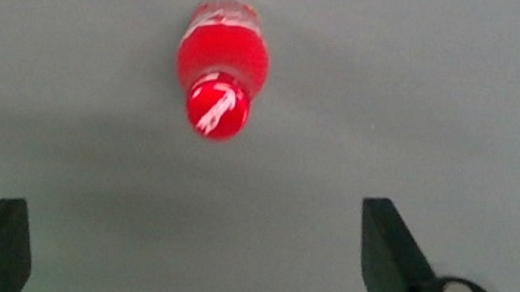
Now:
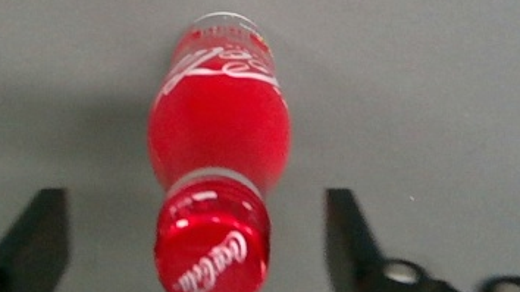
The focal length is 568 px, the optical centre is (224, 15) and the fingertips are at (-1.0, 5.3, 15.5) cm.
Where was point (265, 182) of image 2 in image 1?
[250, 79]
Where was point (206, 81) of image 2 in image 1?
[212, 27]
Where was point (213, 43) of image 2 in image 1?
[216, 8]
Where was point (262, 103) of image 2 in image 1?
[248, 40]
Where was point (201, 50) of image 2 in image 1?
[208, 13]
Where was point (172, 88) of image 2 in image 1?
[190, 34]
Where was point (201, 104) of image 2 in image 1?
[209, 41]
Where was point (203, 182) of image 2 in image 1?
[211, 72]
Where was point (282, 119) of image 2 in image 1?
[262, 51]
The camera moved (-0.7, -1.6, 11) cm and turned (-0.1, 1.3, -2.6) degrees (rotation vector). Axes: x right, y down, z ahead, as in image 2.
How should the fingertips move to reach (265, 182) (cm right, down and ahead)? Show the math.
Same point in image 1: (250, 79)
Lens distortion: small
Corrected for the turn = (250, 79) rotated by (0.1, -1.3, 2.6) degrees = (234, 79)
Parallax in y = 79 - 182 = -103 px
Pixels from centre = 79 - 15 = 64 px
Depth = (focal length · move down - pixels from centre · move ahead) / parallax = (568 · (-1.6) - 64 · 11) / (-103) = (-908.8 - 704) / (-103) = -1612.8 / (-103) = 15.7 cm
Right of the camera = (x - centre x) · depth / focal length = (265 - 224) · 15.7 / 568 = 1.1 cm
Down from the camera = (y - centre y) · depth / focal length = (182 - 15) · 15.7 / 568 = 4.6 cm
Offset = (right, down, depth) - fingertips = (1.1, 4.6, 15.7) - (-1.0, 5.3, 15.5) = (2.1, -0.7, 0.2) cm
If I closed now, would that point be between the fingertips? maybe
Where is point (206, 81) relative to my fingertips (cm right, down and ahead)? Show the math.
Same point in image 1: (212, 27)
Lens distortion: small
Corrected for the turn = (212, 27) rotated by (0.1, -1.3, 2.6) degrees = (199, 25)
Parallax in y = 25 - 81 = -56 px
Pixels from centre = 25 - 15 = 10 px
Depth = (focal length · move down - pixels from centre · move ahead) / parallax = (568 · (-1.6) - 10 · 11) / (-56) = (-908.8 - 110) / (-56) = -1018.8 / (-56) = 18.2 cm
Right of the camera = (x - centre x) · depth / focal length = (206 - 224) · 18.2 / 568 = -0.6 cm
Down from the camera = (y - centre y) · depth / focal length = (81 - 15) · 18.2 / 568 = 2.1 cm
Offset = (right, down, depth) - fingertips = (-0.6, 2.1, 18.2) - (-1.0, 5.3, 15.5) = (0.4, -3.2, 2.7) cm
If I closed now, would that point be between the fingertips? no
